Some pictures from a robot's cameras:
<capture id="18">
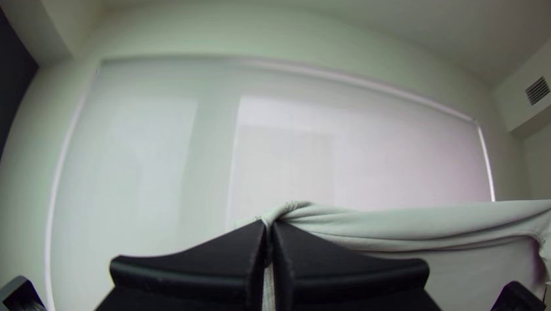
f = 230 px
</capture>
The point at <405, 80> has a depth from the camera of 82.5 cm.
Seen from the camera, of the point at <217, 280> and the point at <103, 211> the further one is the point at <103, 211>.
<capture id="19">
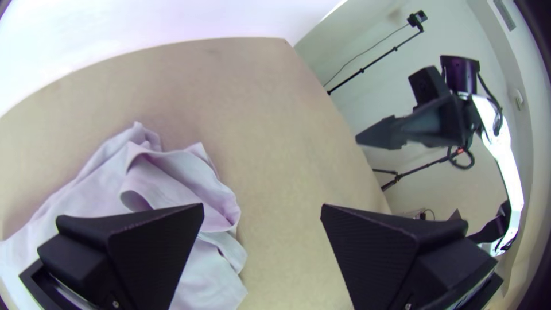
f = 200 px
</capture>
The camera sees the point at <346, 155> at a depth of 50.0 cm.
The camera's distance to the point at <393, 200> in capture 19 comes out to 170.7 cm.
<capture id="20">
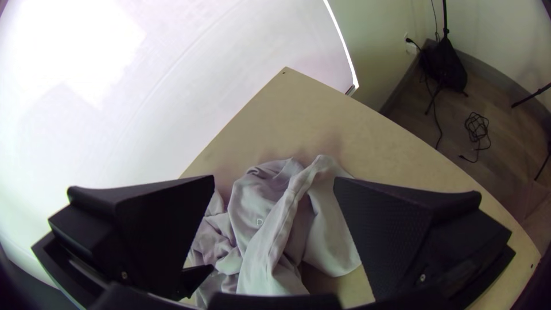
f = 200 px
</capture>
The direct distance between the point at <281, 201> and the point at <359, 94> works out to 80.2 cm.
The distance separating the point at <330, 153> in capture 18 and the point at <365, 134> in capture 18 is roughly 15.5 cm.
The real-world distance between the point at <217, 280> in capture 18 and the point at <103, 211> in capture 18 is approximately 70.8 cm.
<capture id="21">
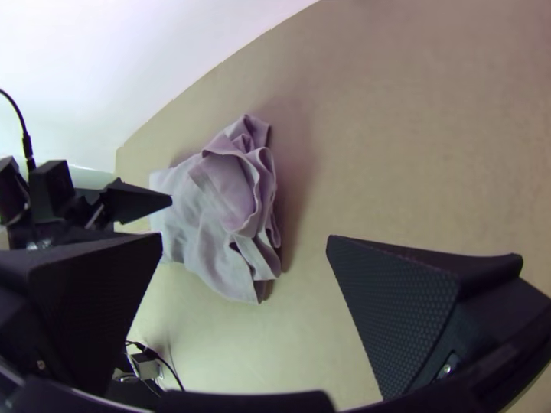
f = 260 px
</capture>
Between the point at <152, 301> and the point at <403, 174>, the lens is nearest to the point at <403, 174>.
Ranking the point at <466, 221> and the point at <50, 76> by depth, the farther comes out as the point at <50, 76>.
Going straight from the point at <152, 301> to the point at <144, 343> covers 19.6 cm.
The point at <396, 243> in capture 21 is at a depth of 23.1 cm.
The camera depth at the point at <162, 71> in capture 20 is 40.0 cm.
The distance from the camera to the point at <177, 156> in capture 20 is 51.5 cm.
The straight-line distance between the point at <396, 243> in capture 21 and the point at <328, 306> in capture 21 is 10.5 cm.
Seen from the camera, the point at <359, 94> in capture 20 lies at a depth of 88.5 cm.
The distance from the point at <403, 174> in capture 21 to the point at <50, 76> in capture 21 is 65.5 cm.
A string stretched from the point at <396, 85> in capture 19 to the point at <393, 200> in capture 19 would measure 115.9 cm.
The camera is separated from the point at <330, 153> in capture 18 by 66.9 cm.
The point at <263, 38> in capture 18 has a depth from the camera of 78.8 cm.
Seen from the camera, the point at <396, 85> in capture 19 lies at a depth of 134.4 cm.
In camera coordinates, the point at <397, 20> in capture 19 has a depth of 104.2 cm.
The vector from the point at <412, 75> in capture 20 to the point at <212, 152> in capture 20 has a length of 146.0 cm.
